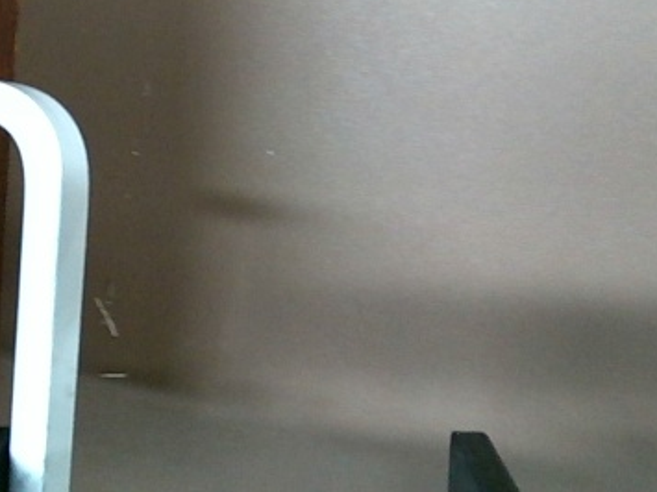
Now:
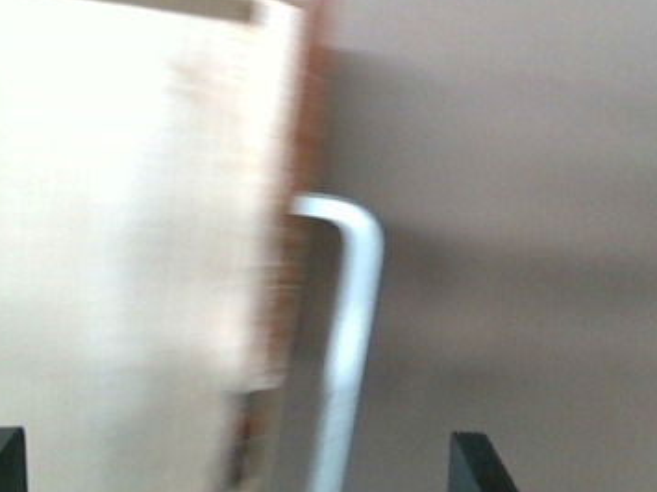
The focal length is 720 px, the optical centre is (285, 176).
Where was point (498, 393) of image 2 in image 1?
out of view
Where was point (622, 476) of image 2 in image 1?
out of view
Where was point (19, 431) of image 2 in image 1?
on the gripper
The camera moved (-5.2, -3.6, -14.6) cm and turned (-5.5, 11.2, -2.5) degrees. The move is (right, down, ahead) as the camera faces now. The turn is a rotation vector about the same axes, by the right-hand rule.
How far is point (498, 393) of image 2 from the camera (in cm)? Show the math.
In image 1: out of view, so can't triangulate
Estimated depth ~ 42.4 cm
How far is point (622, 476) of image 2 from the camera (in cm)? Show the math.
In image 1: out of view, so can't triangulate
Estimated depth ~ 42.9 cm
